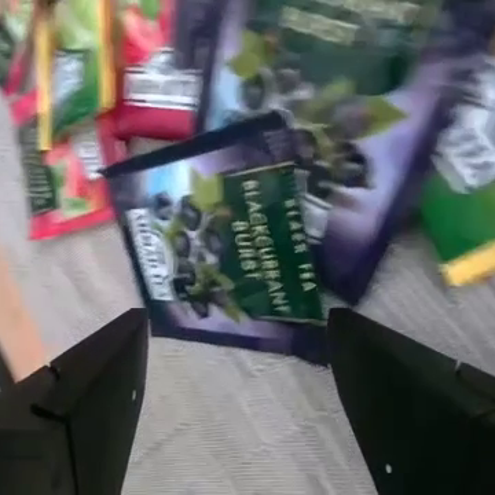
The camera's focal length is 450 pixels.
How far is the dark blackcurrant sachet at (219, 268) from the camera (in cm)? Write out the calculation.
Physical span ≈ 6.0 cm
Endpoints: (196, 137), (233, 344)
Span in the image = √((233 - 196)² + (344 - 137)²) = 210 px
Depth = focal length · physical span / span in the image = 450 · 6.0 / 210 = 12.9 cm
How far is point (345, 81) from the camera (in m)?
0.094
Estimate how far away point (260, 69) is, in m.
0.107
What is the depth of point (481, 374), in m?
0.070
